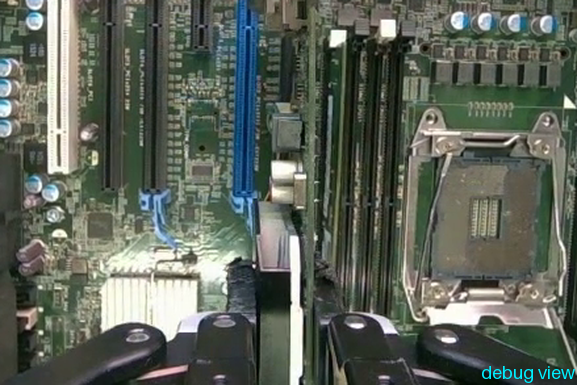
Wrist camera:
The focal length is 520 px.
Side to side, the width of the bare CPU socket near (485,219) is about 5 centimetres.
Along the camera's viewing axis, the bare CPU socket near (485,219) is 24 centimetres out.
